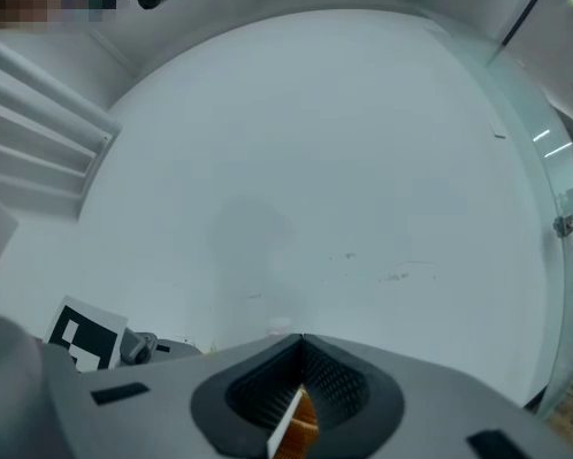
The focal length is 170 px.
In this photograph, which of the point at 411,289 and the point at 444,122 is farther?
the point at 444,122

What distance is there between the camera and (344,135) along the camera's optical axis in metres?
0.450

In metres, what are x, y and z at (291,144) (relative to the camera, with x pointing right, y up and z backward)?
(0.012, 0.243, -0.476)

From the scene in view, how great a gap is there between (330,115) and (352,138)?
10.4 cm

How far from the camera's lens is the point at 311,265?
415mm

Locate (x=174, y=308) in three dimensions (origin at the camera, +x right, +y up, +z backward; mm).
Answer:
(-363, -242, -472)

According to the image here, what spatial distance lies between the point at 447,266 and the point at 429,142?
0.366 metres

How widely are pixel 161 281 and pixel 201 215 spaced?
0.261 m

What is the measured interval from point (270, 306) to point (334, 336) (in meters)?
0.180

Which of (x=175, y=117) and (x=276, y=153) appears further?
(x=175, y=117)

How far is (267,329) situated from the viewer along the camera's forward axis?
0.408 meters

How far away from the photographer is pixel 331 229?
419mm

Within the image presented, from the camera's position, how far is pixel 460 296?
1.028 ft

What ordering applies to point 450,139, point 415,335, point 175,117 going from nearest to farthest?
point 415,335 < point 450,139 < point 175,117

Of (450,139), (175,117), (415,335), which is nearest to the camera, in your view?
(415,335)

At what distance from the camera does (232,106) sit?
54.8 centimetres

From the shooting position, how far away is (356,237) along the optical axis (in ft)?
1.325

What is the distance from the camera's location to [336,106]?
47.0 cm

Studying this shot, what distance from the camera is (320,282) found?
405mm

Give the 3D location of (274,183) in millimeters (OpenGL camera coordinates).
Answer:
(-33, 124, -467)

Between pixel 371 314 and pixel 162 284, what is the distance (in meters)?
0.632

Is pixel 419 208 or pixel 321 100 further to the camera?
pixel 321 100

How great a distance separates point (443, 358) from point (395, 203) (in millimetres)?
466
